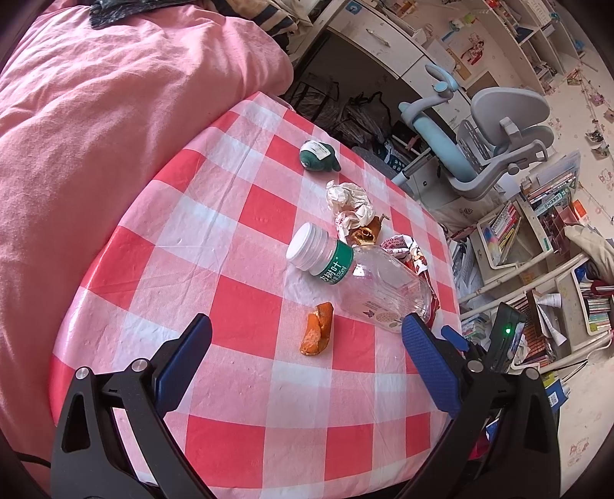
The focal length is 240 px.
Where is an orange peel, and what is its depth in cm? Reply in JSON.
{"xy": [316, 333], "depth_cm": 17.3}
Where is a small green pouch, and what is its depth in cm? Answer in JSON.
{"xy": [319, 155], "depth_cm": 28.8}
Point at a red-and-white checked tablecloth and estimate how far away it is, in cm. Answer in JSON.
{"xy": [237, 384], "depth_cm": 14.0}
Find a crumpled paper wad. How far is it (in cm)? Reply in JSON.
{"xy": [347, 198], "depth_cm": 25.7}
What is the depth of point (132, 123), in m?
0.149
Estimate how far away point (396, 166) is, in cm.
133.3
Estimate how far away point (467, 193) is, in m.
0.630
